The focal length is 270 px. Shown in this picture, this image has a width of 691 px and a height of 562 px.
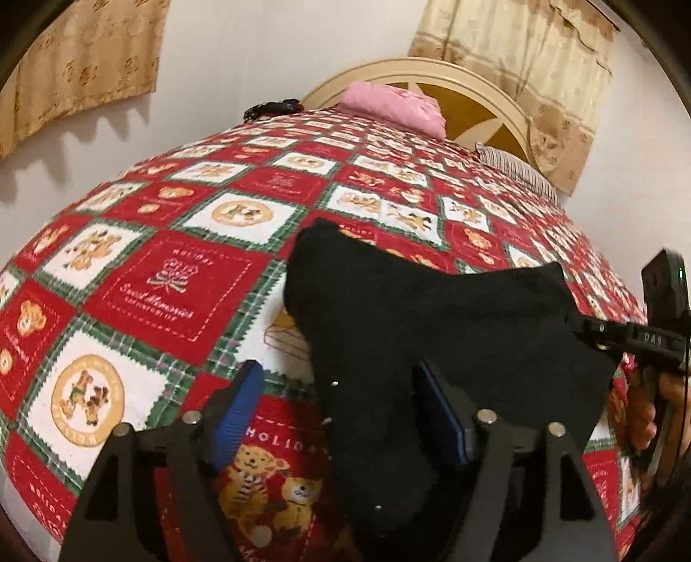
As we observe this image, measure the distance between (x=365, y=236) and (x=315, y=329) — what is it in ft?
0.514

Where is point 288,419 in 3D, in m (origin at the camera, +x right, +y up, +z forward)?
(-0.022, -0.055, 0.108)

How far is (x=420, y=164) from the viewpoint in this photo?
1.748 feet

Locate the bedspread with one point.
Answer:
(173, 277)

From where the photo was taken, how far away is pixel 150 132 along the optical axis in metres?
0.865

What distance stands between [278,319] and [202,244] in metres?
0.089

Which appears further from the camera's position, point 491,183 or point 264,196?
point 491,183

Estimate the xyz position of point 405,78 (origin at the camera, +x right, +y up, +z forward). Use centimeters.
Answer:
(42.7, 135.8, 119.6)

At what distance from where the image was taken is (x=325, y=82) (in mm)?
1312

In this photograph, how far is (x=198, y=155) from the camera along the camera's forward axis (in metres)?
0.324

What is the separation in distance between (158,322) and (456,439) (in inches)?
5.84

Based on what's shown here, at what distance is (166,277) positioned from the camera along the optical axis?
0.144 m

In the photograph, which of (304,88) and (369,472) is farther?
(304,88)

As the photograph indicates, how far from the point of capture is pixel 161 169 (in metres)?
0.272

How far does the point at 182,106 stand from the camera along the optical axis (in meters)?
0.979

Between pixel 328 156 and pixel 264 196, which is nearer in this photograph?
pixel 264 196

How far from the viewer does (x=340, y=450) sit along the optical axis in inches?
2.76
